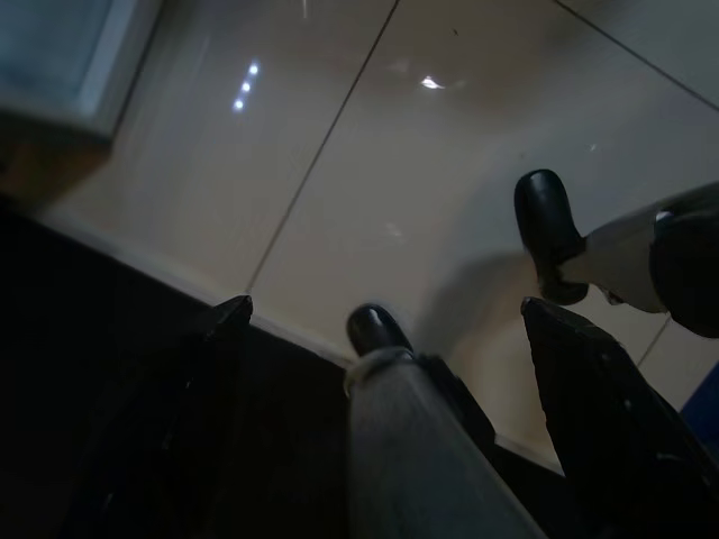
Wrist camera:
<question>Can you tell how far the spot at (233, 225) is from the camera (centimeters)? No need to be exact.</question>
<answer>Roughly 56 centimeters.</answer>
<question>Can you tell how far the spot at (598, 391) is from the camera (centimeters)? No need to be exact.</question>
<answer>Roughly 8 centimeters.</answer>
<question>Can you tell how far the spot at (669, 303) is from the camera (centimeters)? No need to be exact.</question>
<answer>Roughly 31 centimeters.</answer>
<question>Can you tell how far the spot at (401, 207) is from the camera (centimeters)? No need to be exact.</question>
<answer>Roughly 58 centimeters.</answer>
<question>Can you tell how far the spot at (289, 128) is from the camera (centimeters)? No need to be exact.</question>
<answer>Roughly 55 centimeters.</answer>
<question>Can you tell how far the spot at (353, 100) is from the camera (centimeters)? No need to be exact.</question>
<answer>Roughly 56 centimeters.</answer>
